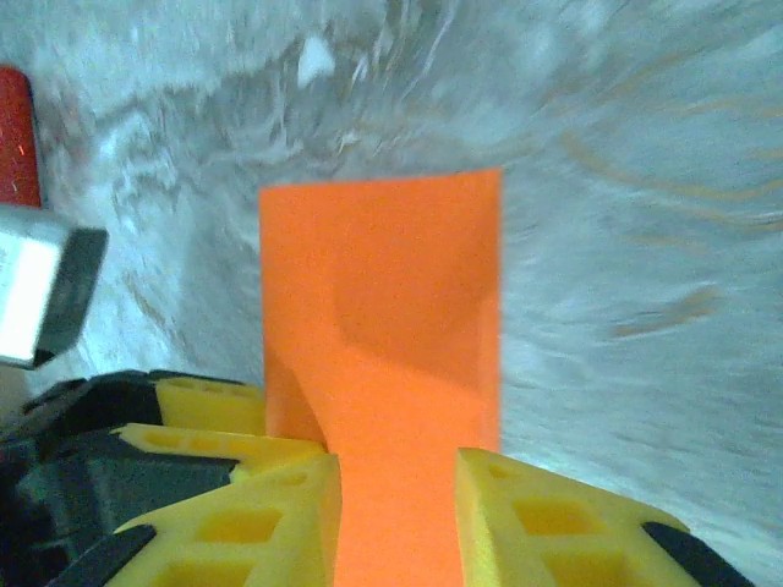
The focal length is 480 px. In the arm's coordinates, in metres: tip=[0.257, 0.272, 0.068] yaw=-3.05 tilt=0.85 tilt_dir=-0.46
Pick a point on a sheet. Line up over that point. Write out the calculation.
Sheet: at (385, 281)
Spot straight below the gripper: (530, 414)
Error right in the image ~ -0.045 m
Error up in the image ~ 0.036 m
Image right, in the arm's axes = (cos(yaw), sin(yaw)) = (cos(-3.05), sin(-3.05)) = (-0.996, -0.091)
Image up, in the arm's axes = (-sin(yaw), cos(yaw)) = (0.091, -0.996)
Move = error right * image right + error up * image up = -0.045 * (-0.996, -0.091) + 0.036 * (0.091, -0.996) = (0.048, -0.032) m
Goal = tip + move = (0.257, 0.272) + (0.048, -0.032) = (0.305, 0.240) m
Distance to move = sqrt(0.048**2 + (-0.032)**2) = 0.058 m
Lined up to begin with (within 0.02 m)? 0.058 >= 0.02, so no
